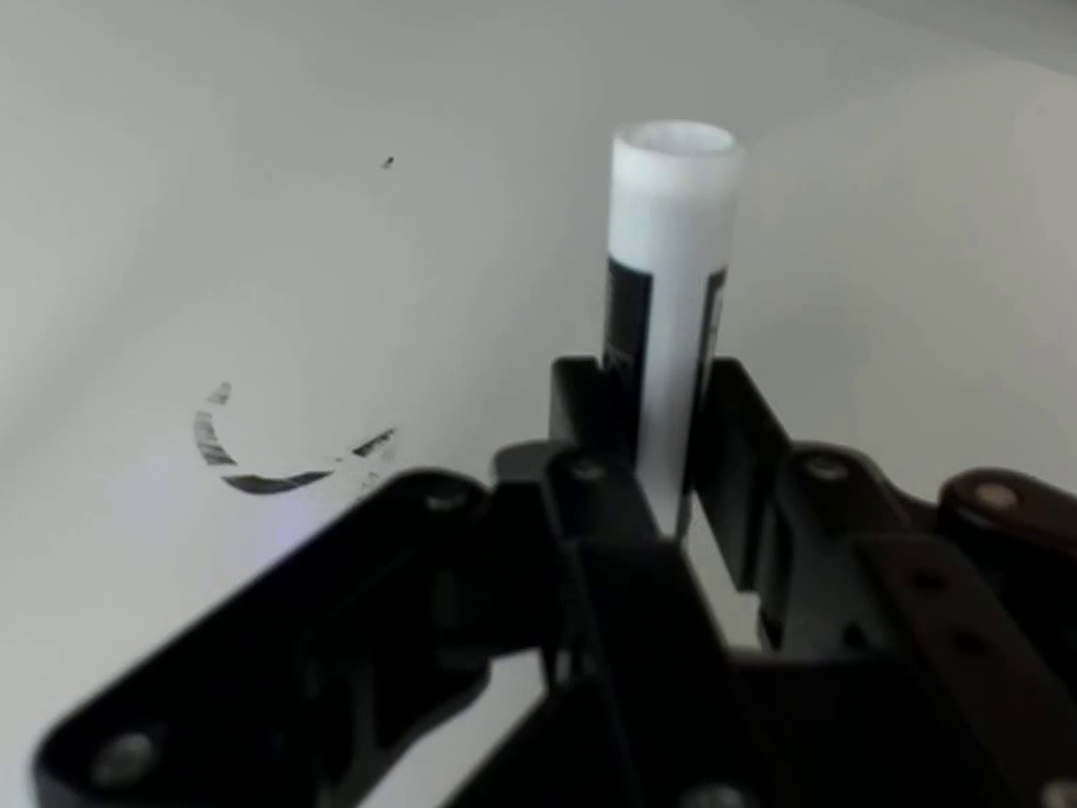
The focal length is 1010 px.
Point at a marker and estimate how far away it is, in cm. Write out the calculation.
Location: (677, 158)
Edges: (605, 324), (716, 330)
Apparent size = sqrt((716 - 605)**2 + (330 - 324)**2) = 111 px
Actual size ~ 1.6 cm
Depth = focal length * actual size / apparent size = 1010 * 1.6 / 111 = 14.6 cm
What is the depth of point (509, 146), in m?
0.35
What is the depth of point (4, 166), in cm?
29.5
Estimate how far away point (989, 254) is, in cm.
37.0
